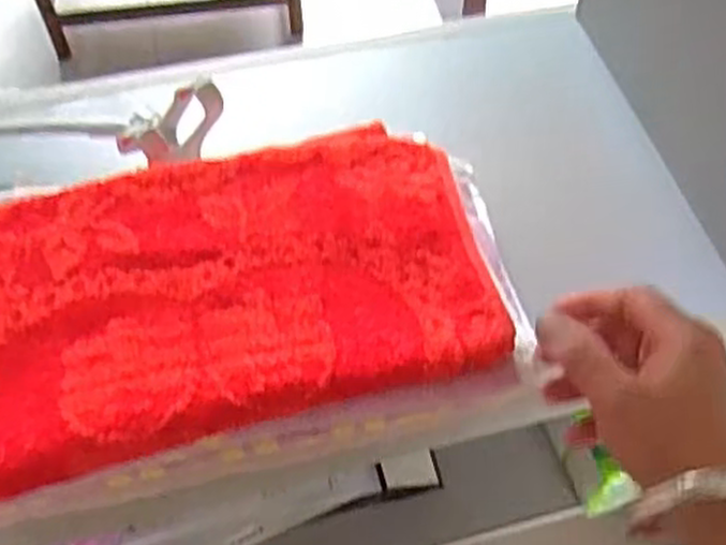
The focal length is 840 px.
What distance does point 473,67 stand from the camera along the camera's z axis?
0.732 meters

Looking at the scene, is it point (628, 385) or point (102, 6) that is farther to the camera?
point (102, 6)

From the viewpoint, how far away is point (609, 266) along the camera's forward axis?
69.7 cm

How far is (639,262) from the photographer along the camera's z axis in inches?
26.75

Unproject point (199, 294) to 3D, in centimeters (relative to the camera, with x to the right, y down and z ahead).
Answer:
(-8.7, 1.2, 45.7)

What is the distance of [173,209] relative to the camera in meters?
0.490

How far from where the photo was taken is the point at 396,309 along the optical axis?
460 mm

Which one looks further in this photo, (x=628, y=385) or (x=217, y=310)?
(x=217, y=310)

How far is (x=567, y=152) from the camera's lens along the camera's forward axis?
712 mm

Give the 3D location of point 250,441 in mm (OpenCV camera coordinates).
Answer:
(-60, 90, 451)

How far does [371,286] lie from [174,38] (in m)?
1.881

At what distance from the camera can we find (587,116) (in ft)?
2.295

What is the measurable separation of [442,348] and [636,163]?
32.8cm

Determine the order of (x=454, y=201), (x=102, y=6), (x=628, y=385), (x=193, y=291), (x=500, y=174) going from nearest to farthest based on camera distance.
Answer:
1. (x=628, y=385)
2. (x=193, y=291)
3. (x=454, y=201)
4. (x=500, y=174)
5. (x=102, y=6)

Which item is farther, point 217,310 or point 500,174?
point 500,174

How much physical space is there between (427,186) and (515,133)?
25.7cm

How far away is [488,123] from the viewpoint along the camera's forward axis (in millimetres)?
737

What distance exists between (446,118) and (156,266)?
0.362 meters

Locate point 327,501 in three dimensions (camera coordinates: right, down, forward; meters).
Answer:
(-0.038, 0.247, 0.905)

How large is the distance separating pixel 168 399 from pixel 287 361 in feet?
0.200

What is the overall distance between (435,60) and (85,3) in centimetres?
165.1

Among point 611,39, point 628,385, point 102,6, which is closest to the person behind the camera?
point 628,385

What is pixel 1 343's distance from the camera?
0.455 m
